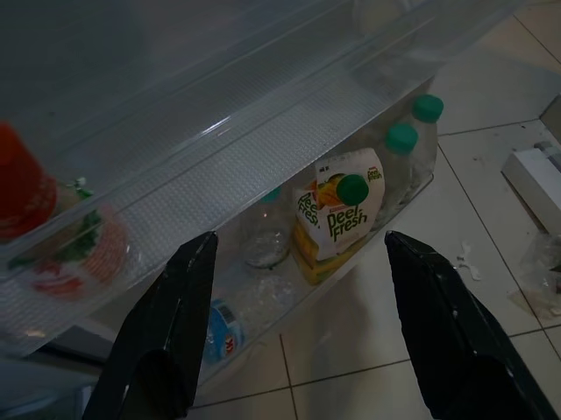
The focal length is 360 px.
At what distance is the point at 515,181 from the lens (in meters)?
0.892

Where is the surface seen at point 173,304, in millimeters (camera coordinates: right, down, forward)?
(-23, 20, 76)

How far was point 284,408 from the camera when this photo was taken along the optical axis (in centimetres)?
69.8

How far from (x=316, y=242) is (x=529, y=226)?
777 millimetres

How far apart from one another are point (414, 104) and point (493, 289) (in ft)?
2.132

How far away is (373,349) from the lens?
74.4 centimetres

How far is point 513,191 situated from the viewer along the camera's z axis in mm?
911

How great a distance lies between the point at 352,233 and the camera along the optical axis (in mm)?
342

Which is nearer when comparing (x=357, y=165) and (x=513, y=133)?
(x=357, y=165)

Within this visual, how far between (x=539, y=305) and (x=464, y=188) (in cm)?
31.4

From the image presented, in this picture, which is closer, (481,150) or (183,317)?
(183,317)

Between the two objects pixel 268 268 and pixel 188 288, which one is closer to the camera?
pixel 188 288

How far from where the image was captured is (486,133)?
3.231 ft

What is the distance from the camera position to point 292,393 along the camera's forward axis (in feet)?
2.330

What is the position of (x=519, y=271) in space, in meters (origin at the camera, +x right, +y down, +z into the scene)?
(0.544, 0.144, 0.821)

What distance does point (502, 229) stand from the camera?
87.0 cm

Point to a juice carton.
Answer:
(337,219)

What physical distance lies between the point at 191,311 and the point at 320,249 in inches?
10.44
